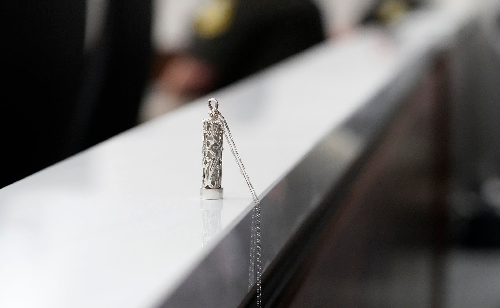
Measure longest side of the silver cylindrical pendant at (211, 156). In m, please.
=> 0.044 m
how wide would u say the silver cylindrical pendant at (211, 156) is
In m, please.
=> 0.008 m
